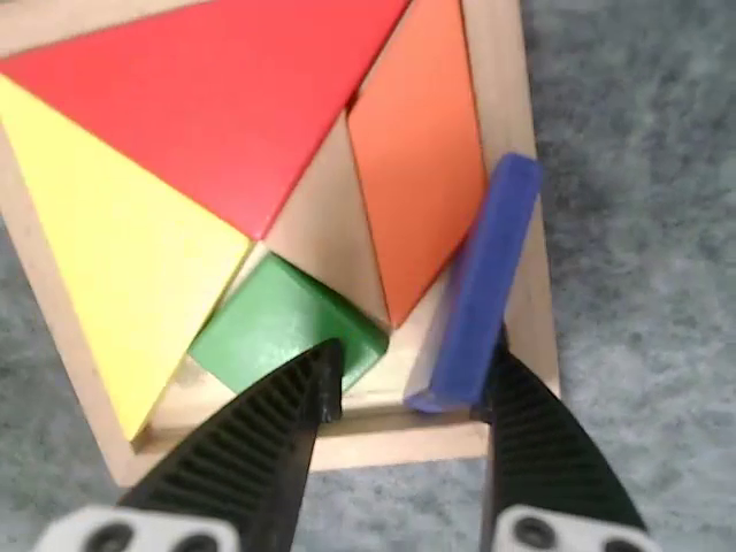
The distance between the lens and the point at (327, 104) is 11 centimetres.
The nearer to the camera, of the point at (397, 400) and the point at (672, 212), is the point at (672, 212).
In this image, the depth of the point at (420, 365) is roughly 12 centimetres.
In camera coordinates, the point at (374, 114) has a depth of 12 centimetres.
The distance from the camera to the point at (504, 117) comes out to 11 centimetres.
